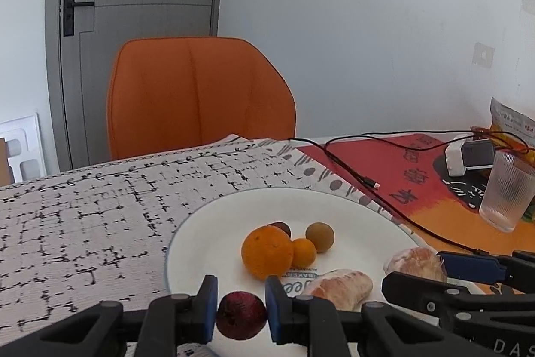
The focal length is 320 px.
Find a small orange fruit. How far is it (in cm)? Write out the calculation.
Location: (303, 251)
Edges: (304, 238), (304, 268)
Size in pixels = 268 - 238 = 30 px
True size ~ 2.5 cm
Distance from the camera = focal length * true size / size in pixels = 320 * 2.5 / 30 = 26.7 cm
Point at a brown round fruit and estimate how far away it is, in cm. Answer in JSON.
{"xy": [320, 237], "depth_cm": 27.4}
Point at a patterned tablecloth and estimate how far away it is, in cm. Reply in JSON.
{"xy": [32, 243], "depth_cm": 25.6}
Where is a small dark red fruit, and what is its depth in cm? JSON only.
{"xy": [241, 315], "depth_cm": 12.4}
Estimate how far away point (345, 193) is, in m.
0.37
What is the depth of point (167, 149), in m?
0.67
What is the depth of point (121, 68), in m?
0.57
